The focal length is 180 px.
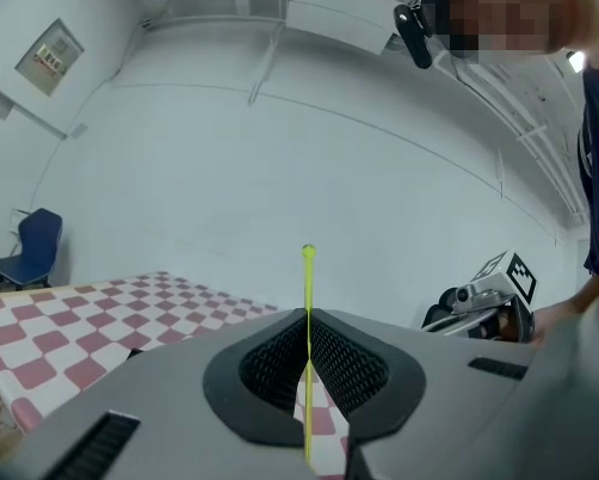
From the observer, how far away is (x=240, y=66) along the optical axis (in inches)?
41.10

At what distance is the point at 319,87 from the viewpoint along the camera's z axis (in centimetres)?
111.9

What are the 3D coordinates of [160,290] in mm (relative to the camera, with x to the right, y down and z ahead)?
(-648, 251, 728)

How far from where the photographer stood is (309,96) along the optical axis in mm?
1083

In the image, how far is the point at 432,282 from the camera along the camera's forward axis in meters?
1.134

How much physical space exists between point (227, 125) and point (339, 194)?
89.1 centimetres

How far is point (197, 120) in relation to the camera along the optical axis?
3.342 feet

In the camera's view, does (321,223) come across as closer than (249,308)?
No

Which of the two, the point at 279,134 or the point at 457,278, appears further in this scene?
the point at 457,278

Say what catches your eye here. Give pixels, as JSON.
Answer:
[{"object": "thin yellow-green star stick", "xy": [309, 305]}]

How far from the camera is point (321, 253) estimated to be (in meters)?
1.065

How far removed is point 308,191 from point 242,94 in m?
0.897

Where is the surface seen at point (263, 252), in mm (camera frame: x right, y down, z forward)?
(-211, 74, 1038)

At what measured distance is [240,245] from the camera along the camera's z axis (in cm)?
102.9

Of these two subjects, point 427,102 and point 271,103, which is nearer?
point 271,103

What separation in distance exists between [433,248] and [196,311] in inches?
58.96

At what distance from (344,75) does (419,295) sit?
1.862 m

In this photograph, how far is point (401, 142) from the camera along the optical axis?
1.135 meters
